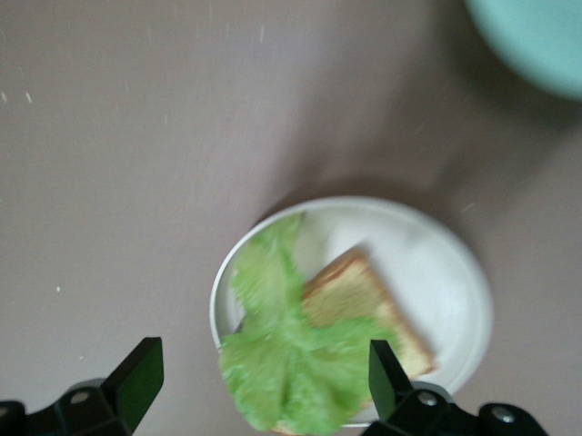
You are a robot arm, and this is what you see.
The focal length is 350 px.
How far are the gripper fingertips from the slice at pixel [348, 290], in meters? About 0.098 meters from the slice at pixel [348, 290].
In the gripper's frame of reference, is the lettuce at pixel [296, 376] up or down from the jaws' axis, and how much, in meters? Shift 0.046 meters down.
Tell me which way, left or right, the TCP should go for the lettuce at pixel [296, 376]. Right, that's it.
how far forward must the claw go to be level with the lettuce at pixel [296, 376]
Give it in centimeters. Close to 5.2 centimeters.
